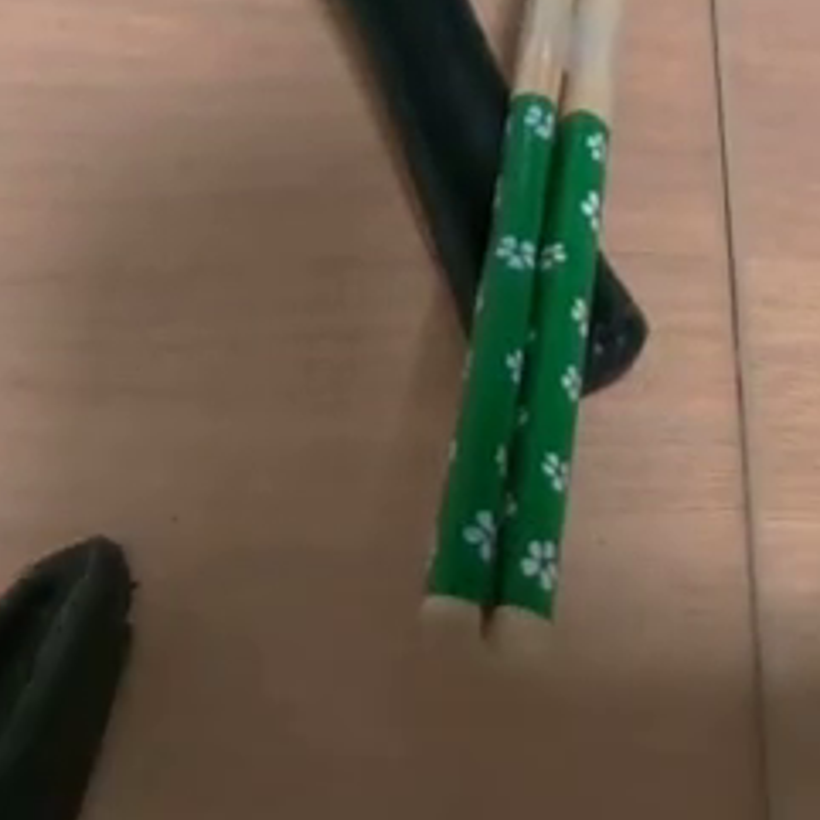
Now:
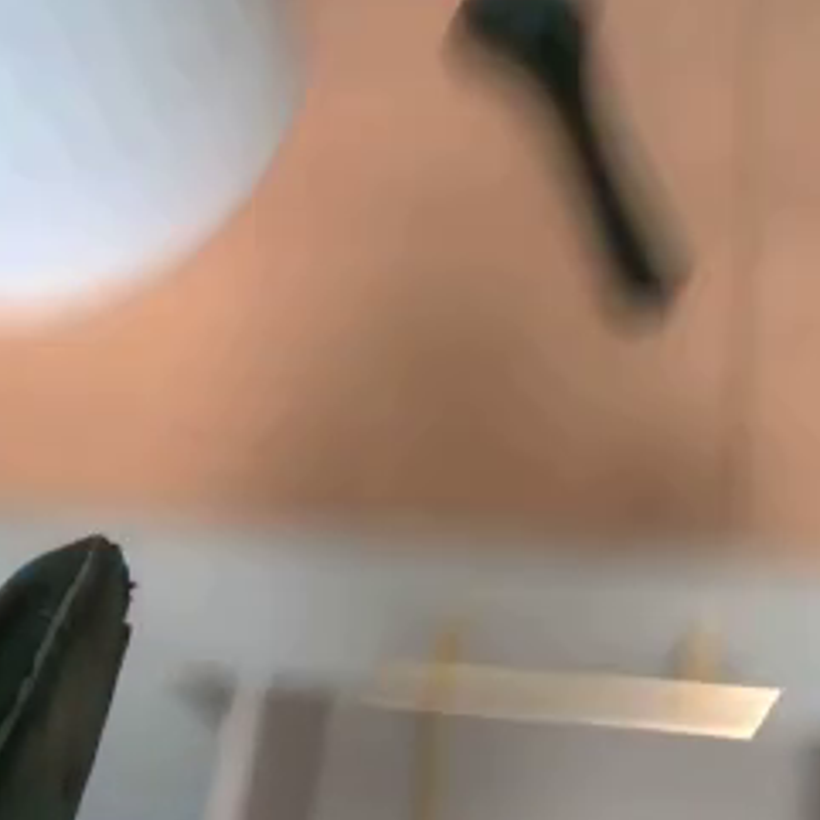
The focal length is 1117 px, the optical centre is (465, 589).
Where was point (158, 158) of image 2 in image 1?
out of view
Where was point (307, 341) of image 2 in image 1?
out of view
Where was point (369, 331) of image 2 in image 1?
out of view
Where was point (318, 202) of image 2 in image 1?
out of view
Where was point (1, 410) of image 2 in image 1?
out of view
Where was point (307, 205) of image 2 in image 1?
out of view
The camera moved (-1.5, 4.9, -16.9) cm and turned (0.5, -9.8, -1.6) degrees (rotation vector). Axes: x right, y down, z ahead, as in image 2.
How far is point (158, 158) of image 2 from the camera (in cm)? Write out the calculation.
Same point in image 1: out of view, so can't triangulate
Estimated depth ≈ 29.9 cm
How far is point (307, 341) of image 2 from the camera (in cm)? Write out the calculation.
Same point in image 1: out of view, so can't triangulate
Estimated depth ≈ 33.5 cm
